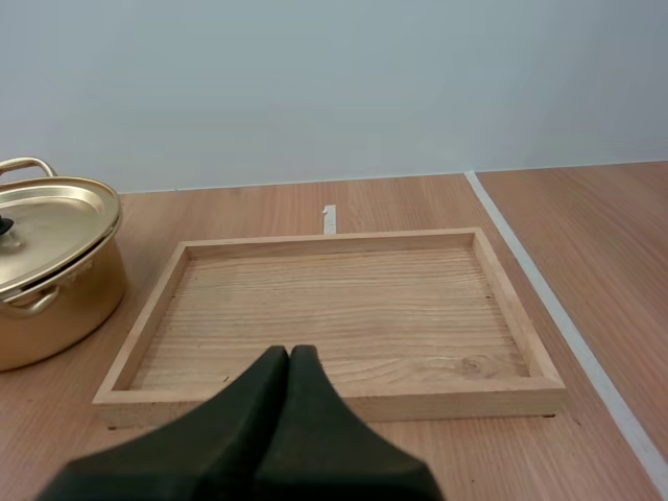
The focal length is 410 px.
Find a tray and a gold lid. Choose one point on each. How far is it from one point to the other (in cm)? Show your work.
Tray: pixel (413, 317), depth ≈ 28.6 cm
Gold lid: pixel (61, 214), depth ≈ 30.9 cm
Difference across the image ≈ 27.7 cm
Depth difference = 30.9 − 28.6 = 2.3 cm
Total distance = √(difference across the image² + depth difference²) = √(27.7² + 2.3²) = 27.8 cm
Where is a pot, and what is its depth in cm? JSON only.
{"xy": [61, 265], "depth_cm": 25.0}
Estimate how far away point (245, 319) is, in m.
0.294
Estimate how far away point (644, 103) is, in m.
0.433
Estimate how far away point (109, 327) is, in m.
0.307
